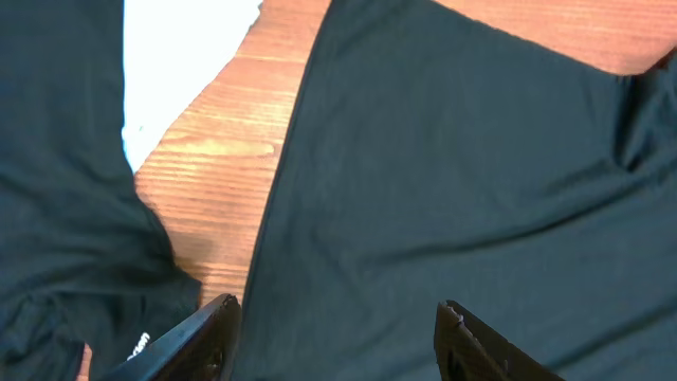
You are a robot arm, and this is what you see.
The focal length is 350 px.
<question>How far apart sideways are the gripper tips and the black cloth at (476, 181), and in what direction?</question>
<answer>From here, 14.6 cm right.</answer>
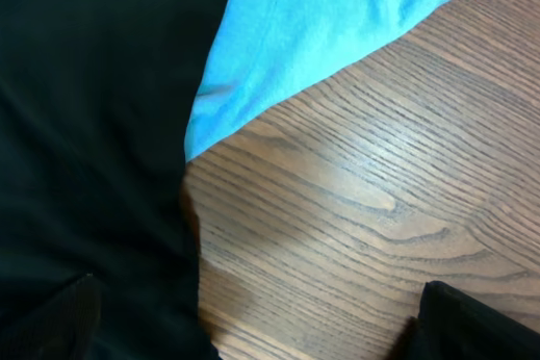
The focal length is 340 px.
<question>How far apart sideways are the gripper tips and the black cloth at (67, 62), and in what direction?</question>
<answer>From here, 11.0 cm left.</answer>
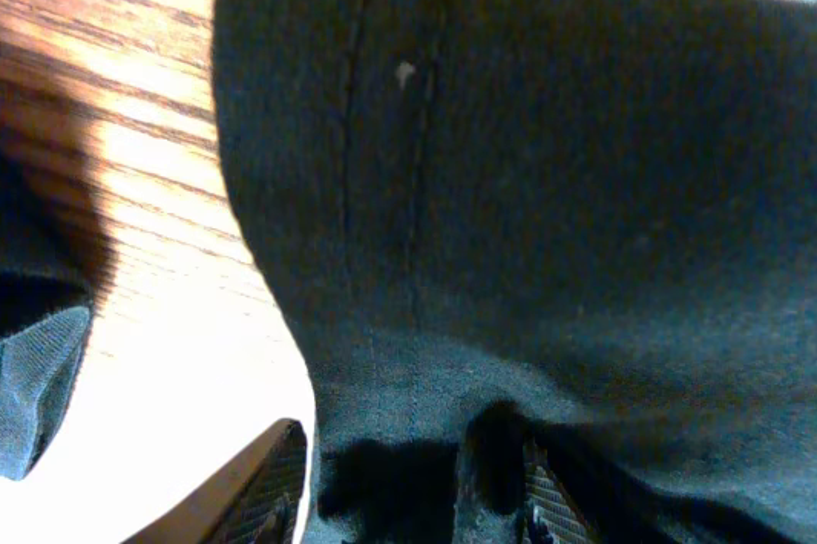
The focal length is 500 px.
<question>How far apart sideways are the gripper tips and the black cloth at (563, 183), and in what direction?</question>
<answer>From here, 2.1 cm right.</answer>
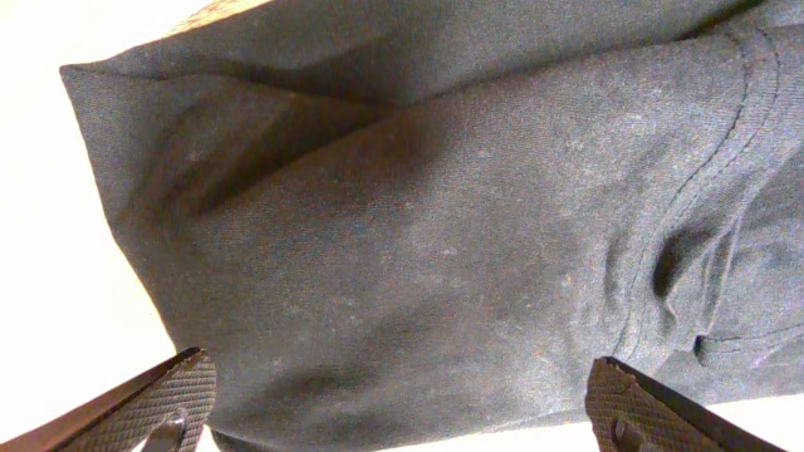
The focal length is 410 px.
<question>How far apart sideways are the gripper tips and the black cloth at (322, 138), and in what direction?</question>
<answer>From here, 2.6 cm left.</answer>
